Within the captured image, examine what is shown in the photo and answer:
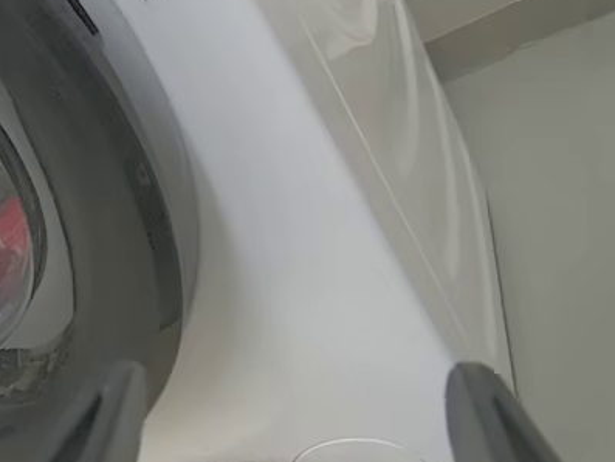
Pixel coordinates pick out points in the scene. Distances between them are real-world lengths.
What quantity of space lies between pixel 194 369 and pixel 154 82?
0.207 meters

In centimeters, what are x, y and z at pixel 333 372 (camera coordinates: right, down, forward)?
(1.7, 9.2, 47.6)

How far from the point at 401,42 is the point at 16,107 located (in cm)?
37.0

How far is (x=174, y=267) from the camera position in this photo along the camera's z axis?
1.232 feet

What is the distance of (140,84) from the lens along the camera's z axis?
0.346 meters

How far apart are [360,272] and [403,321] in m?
0.044

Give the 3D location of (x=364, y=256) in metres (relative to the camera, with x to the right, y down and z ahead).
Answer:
(0.032, 0.016, 0.417)

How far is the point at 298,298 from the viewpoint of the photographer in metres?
0.441

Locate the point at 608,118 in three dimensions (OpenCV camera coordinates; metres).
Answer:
(0.335, -0.122, 0.861)

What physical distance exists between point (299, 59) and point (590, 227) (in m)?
0.471

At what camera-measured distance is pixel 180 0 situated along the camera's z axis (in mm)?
340

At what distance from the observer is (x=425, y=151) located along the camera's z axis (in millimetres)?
572

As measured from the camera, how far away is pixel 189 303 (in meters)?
0.401

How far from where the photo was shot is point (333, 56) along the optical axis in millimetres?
420

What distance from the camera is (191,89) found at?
0.366m

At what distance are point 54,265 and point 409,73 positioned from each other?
0.334m

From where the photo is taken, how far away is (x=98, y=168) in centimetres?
34.6
